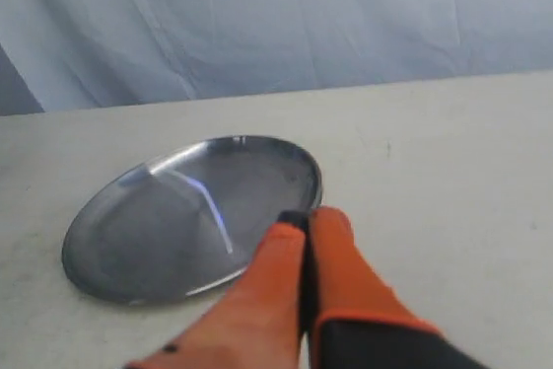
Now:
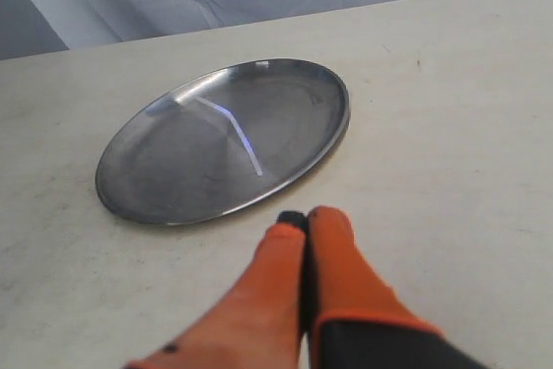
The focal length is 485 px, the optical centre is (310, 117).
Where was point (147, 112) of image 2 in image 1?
[119, 183]
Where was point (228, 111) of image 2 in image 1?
[202, 186]
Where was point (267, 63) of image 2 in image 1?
[244, 139]
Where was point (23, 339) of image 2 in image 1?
out of view
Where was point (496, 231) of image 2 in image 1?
[458, 320]
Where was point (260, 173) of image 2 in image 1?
[231, 250]
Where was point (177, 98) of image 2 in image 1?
[151, 169]
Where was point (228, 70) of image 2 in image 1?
[204, 144]
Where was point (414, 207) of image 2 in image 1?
hidden
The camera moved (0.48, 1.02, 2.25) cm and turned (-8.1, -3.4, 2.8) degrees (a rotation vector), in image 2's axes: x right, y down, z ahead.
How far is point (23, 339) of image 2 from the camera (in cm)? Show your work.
In image 1: out of view, so can't triangulate
Depth by eye ~ 35.4 cm
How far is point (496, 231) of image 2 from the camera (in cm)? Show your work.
In image 1: (458, 320)
Lens distortion: small
Without the rotation = (458, 320) rotated by (8.1, 3.4, -2.8) degrees = (490, 239)
Shift in y = 239 - 231 = 8 px, too small to triangulate
Depth by eye ~ 31.7 cm
